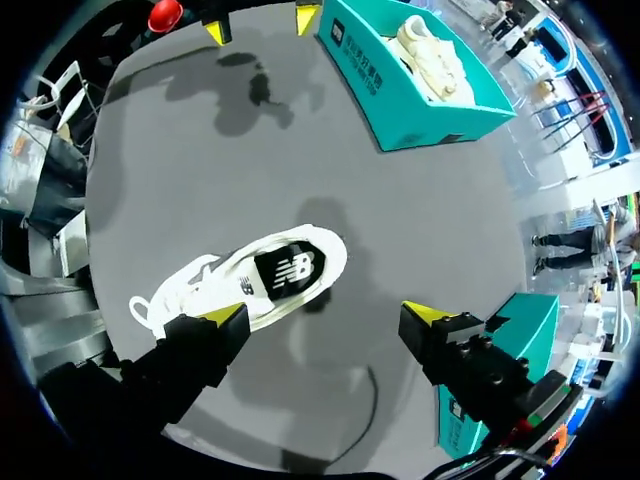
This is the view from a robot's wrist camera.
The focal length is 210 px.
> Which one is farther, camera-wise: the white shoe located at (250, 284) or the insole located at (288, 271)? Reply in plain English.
Ranking the white shoe located at (250, 284) and the insole located at (288, 271) by depth, the farther comes out as the insole.
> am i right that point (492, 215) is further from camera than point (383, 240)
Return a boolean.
True
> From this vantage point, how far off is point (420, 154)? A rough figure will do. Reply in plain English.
The estimated depth of point (420, 154) from the camera is 34 centimetres.
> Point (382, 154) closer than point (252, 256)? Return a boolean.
False
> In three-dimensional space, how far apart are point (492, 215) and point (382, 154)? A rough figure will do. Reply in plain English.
The 3D distance between point (492, 215) and point (382, 154) comes to 30 centimetres.
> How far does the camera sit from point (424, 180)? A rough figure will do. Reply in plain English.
In camera coordinates, point (424, 180) has a depth of 34 centimetres.
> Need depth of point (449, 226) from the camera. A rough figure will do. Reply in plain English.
Seen from the camera, point (449, 226) lies at a depth of 34 centimetres.
